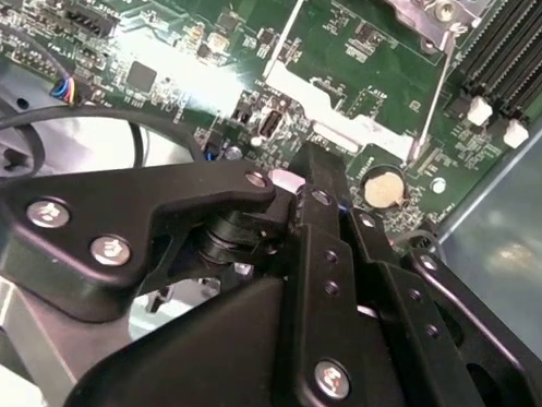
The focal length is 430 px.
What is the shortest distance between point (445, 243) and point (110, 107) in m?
0.174

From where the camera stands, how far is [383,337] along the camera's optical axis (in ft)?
0.293

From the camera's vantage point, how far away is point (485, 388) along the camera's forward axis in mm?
99

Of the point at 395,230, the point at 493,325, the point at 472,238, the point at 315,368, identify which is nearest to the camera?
the point at 315,368

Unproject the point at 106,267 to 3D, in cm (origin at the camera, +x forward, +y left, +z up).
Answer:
(6.8, 2.6, -1.0)

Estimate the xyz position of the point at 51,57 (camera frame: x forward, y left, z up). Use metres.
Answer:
(0.172, 0.087, 0.058)

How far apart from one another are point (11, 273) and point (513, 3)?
0.191 m

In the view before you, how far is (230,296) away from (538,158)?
16.6 centimetres

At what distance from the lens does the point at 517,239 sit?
0.188 meters

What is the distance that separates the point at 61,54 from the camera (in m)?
0.186

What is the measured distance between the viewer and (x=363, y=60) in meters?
0.182

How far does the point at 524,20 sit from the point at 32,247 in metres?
0.190

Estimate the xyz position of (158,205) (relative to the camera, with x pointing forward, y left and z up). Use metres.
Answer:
(0.088, 0.023, 0.000)

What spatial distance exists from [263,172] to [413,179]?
0.384ft

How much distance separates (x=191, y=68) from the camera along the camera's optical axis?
0.187 m

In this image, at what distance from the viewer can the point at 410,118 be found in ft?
0.639

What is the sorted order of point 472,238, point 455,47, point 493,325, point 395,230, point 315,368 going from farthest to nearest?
point 395,230
point 472,238
point 455,47
point 493,325
point 315,368

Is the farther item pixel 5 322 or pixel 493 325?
pixel 493 325

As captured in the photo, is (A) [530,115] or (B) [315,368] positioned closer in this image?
(B) [315,368]

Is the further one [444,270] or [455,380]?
[444,270]

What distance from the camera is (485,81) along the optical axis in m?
0.179

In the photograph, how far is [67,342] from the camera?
0.066m

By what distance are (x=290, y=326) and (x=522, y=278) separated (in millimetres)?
173
